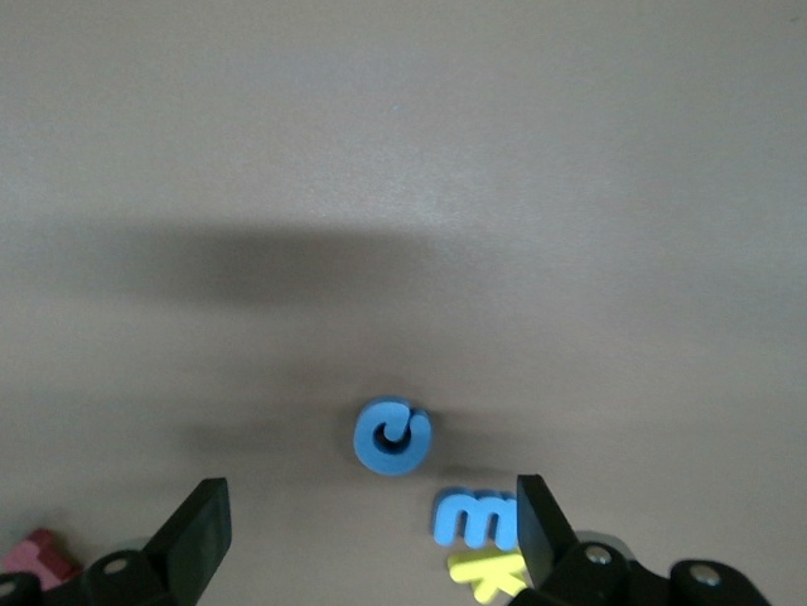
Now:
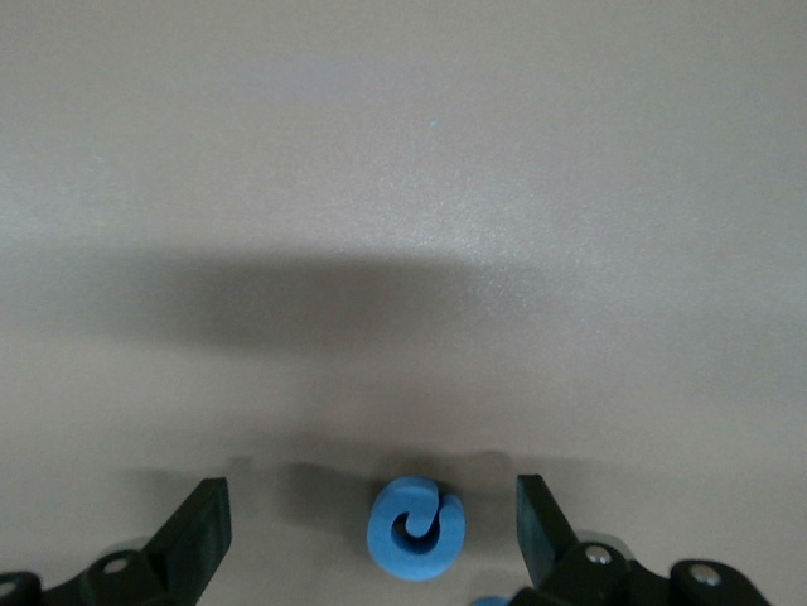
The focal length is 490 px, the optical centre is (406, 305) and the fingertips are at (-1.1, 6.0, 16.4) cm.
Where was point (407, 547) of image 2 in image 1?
[386, 450]
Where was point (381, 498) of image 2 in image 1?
[364, 412]
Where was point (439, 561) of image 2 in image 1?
[411, 459]
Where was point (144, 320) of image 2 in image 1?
[160, 279]
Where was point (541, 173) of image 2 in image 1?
[485, 147]
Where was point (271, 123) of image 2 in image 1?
[260, 108]
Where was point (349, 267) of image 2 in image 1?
[331, 229]
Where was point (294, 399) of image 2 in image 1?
[290, 342]
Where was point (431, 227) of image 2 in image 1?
[397, 194]
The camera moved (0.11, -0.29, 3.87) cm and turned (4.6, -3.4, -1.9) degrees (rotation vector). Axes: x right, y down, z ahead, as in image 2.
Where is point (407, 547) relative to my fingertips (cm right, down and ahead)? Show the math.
Same point in image 1: (386, 450)
Lens distortion: small
Without the rotation = (386, 450) rotated by (-4.6, 3.4, 1.9) degrees = (409, 493)
Shift in y = 493 - 547 = -54 px
Pixels from centre = 493 - 305 = 188 px
Depth = (focal length * move down - pixels from centre * move ahead) / shift = (490 * (-0.29) - 188 * 3.87) / (-54) = (-142.1 - 727.56) / (-54) = -869.66 / (-54) = 16.1 cm
Right of the camera = (x - centre x) * depth / focal length = (407 - 406) * 16.1 / 490 = 0.0 cm
Down from the camera = (y - centre y) * depth / focal length = (547 - 305) * 16.1 / 490 = 8.0 cm
From the fingertips = (right, down, depth) - fingertips = (0.0, 8.0, 16.1) - (-1.1, 6.0, 16.4) = (1.1, 2.0, -0.3) cm
Is that point where the fingertips would close? no
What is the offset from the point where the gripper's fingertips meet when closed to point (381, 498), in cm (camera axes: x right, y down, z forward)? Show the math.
Same point in image 1: (364, 412)
Lens distortion: small
Without the rotation = (364, 412) rotated by (-4.6, 3.4, 1.9) degrees = (388, 453)
Shift in y = 453 - 498 = -45 px
Pixels from centre = 453 - 305 = 148 px
Depth = (focal length * move down - pixels from centre * move ahead) / shift = (490 * (-0.29) - 148 * 3.87) / (-45) = (-142.1 - 572.76) / (-45) = -714.86 / (-45) = 15.9 cm
Right of the camera = (x - centre x) * depth / focal length = (381 - 406) * 15.9 / 490 = -0.8 cm
Down from the camera = (y - centre y) * depth / focal length = (498 - 305) * 15.9 / 490 = 6.3 cm
From the fingertips = (right, down, depth) - fingertips = (-0.8, 6.3, 15.9) - (-1.1, 6.0, 16.4) = (0.3, 0.3, -0.5) cm
Is that point where the fingertips would close? yes
